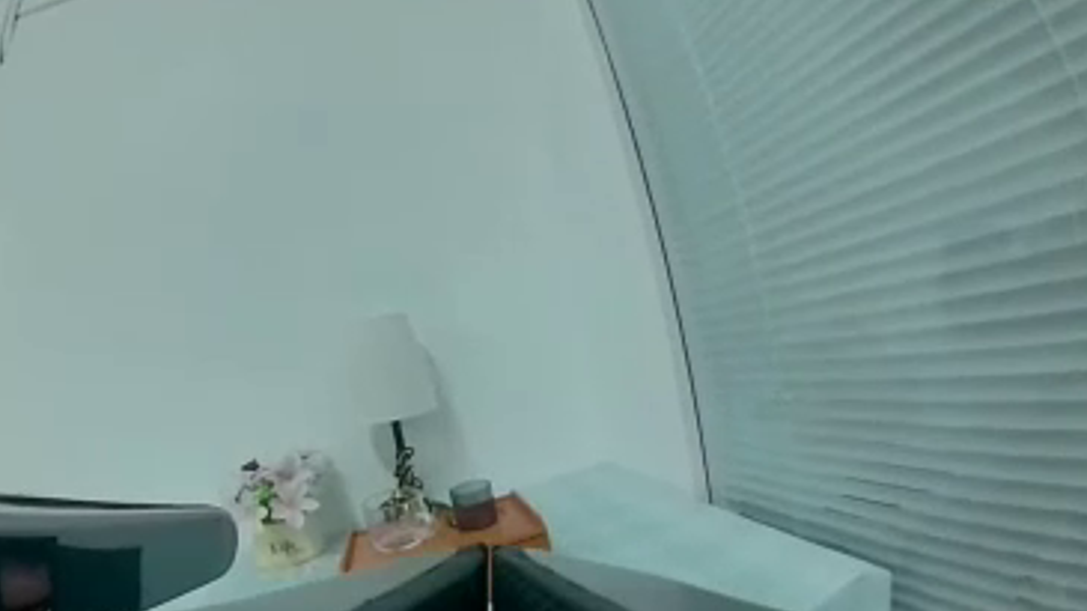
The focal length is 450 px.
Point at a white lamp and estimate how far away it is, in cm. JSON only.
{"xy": [391, 377], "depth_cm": 69.9}
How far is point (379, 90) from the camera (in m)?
0.879
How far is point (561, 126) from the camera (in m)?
0.856
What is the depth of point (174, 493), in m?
0.717
